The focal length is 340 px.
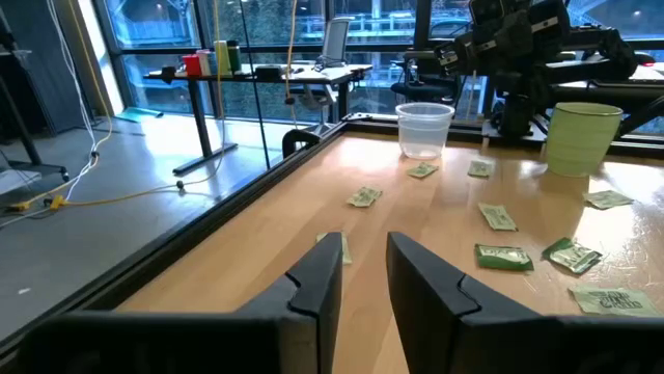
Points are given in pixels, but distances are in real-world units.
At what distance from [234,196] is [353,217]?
171 mm

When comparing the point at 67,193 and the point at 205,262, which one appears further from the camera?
the point at 67,193

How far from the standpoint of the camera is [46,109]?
392.8 centimetres

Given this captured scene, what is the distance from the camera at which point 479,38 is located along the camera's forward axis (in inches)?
20.36

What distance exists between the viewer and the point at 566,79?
2.198 ft

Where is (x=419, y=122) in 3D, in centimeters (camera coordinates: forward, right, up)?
(58.8, 14.9, 11.9)

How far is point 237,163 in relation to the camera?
3105 mm

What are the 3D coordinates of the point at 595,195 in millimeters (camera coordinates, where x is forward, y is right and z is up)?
(478, 374, -9)

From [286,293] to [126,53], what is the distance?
515.7cm

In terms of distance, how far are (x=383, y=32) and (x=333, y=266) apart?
3.37 m

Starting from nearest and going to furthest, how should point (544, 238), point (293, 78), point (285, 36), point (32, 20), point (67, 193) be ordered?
point (544, 238) → point (293, 78) → point (67, 193) → point (285, 36) → point (32, 20)

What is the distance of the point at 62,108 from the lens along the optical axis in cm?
406.9

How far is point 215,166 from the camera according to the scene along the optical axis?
3.07m

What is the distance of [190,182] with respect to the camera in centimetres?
278.5

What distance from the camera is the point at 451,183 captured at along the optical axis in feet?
1.75

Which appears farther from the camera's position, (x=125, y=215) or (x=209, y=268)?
(x=125, y=215)

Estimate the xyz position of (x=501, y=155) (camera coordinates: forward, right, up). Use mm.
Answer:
(633, 316, 65)

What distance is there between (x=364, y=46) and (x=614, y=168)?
293.8 centimetres

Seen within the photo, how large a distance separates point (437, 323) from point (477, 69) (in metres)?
0.54

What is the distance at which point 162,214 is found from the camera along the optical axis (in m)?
2.32

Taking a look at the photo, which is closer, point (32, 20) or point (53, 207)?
point (53, 207)

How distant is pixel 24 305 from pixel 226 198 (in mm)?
1808

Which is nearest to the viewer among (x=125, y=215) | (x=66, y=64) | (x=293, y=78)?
(x=293, y=78)
